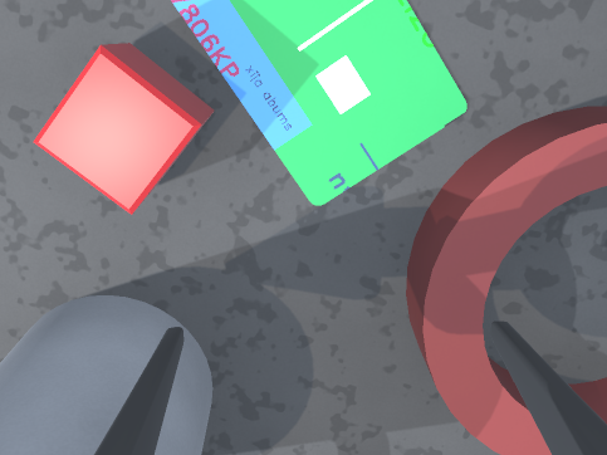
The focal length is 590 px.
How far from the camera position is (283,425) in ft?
0.672

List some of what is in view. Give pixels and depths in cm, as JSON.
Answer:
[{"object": "card", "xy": [309, 37], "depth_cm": 16.3}, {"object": "cube", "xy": [123, 125], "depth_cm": 14.0}]

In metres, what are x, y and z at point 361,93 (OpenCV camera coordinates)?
(0.017, -0.039, 0.169)

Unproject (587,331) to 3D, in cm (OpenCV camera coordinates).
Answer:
(9.2, 3.4, 19.6)

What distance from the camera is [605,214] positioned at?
0.602ft

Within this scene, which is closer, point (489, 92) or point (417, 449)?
point (489, 92)

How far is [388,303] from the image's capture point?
191mm

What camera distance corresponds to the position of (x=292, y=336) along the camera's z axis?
19.4 cm

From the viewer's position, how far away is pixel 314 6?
161 mm

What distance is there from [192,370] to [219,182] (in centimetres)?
5.8

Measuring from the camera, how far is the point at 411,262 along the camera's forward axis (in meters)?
0.183

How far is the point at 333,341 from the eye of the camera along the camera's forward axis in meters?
0.195

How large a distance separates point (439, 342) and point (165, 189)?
92 mm

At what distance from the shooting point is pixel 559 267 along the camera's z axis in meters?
0.189

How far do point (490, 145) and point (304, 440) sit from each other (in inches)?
4.61

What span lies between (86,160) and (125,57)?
1.08 inches
